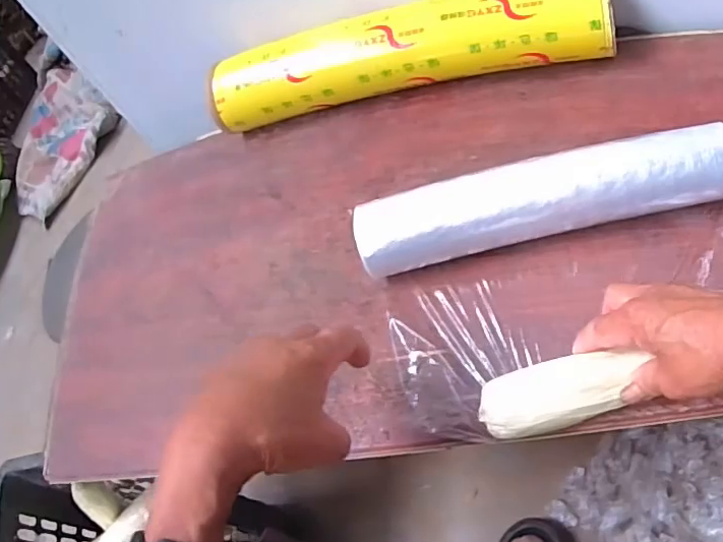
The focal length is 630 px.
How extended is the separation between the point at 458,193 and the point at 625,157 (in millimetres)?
127

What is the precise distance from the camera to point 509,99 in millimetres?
582

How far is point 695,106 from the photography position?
1.637 ft

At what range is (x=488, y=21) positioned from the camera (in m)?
0.540

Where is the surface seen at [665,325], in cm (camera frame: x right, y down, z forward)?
(16.7, 2.8, 31.5)

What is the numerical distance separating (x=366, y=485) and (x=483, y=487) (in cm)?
14.9

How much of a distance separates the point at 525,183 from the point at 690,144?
0.418 feet

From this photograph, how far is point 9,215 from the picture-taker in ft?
4.681

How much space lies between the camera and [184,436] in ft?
0.964

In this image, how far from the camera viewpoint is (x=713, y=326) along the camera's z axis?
0.288 meters

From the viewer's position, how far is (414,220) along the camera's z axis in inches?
18.78

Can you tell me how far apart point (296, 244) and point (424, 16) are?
0.243 metres

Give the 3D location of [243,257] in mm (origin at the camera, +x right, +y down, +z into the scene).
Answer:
(-119, -16, 622)

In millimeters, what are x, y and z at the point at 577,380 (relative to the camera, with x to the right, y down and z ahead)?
(138, 70, 381)

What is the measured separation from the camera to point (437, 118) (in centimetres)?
60.6

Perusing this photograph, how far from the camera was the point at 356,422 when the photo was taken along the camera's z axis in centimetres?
48.0
